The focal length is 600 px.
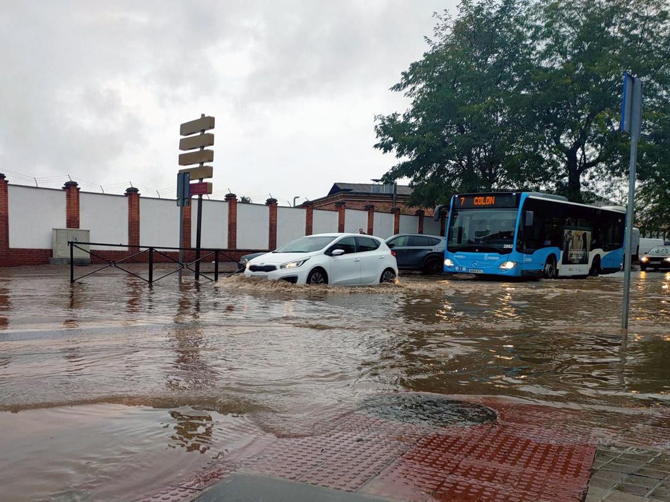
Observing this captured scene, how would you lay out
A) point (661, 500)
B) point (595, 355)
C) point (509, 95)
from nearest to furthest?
point (661, 500) → point (595, 355) → point (509, 95)

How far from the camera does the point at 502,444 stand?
12.2 ft

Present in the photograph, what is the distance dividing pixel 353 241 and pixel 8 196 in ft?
51.9

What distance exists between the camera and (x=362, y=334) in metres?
8.03

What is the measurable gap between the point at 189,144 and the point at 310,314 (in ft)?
27.1

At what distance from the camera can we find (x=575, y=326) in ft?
31.1

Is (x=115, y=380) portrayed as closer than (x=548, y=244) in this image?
Yes

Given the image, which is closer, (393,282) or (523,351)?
(523,351)

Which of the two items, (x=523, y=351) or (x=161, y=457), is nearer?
(x=161, y=457)

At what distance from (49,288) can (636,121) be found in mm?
12066

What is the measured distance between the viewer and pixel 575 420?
431 centimetres

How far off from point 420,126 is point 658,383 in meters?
30.5

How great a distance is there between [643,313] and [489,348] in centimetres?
588

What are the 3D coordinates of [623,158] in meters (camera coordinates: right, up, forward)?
(14.81, 4.75, 30.79)

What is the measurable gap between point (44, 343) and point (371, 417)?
4.26 meters

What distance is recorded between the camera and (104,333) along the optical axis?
7.50m

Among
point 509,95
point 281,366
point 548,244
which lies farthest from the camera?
point 509,95

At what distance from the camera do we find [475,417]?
14.1 ft

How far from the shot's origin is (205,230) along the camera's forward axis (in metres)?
30.3

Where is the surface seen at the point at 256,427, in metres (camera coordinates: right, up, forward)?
(-0.52, -1.17, 3.94)

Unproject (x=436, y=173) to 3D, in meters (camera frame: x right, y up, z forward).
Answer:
(6.10, 4.66, 35.94)

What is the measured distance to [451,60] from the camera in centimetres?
3382

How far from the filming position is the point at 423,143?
33.8m
